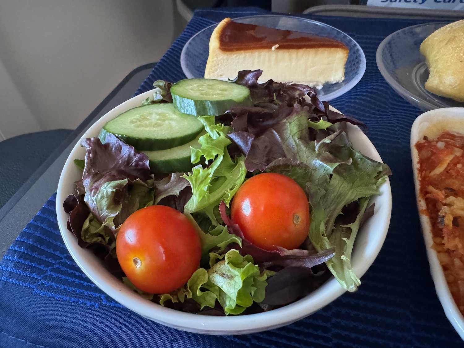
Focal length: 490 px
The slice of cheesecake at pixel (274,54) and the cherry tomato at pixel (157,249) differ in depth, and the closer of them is the cherry tomato.
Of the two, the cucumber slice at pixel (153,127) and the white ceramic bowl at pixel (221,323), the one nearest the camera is the white ceramic bowl.
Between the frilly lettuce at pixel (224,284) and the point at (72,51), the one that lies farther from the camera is the point at (72,51).
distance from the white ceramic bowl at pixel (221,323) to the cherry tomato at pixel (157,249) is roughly 3.4 centimeters
